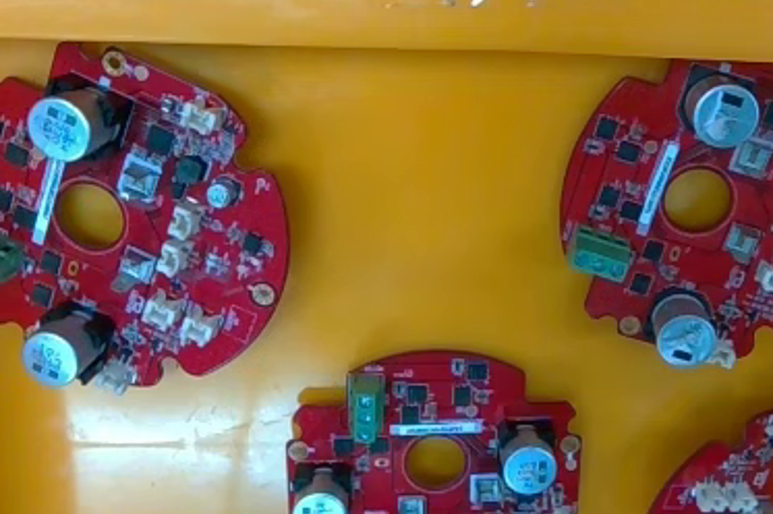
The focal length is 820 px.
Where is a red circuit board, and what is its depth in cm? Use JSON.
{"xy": [425, 394], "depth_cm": 24.8}
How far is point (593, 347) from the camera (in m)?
0.250
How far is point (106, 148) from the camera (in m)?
0.202
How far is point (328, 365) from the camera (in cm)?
24.6
